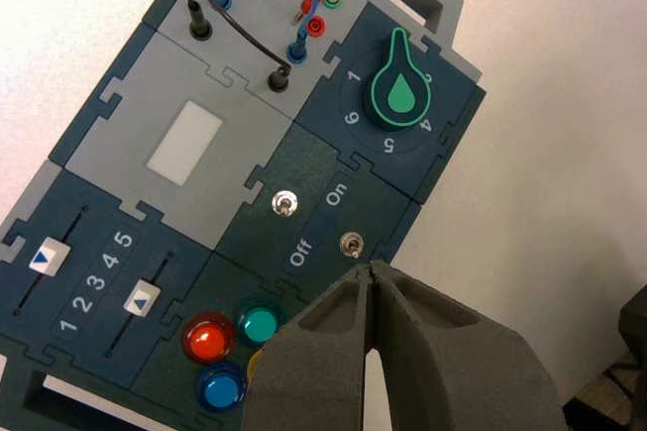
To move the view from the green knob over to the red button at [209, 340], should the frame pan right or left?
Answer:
left
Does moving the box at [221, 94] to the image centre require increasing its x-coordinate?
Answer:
yes
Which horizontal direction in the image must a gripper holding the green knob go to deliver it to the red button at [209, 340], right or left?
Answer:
left
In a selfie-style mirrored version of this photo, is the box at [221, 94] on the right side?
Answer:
yes
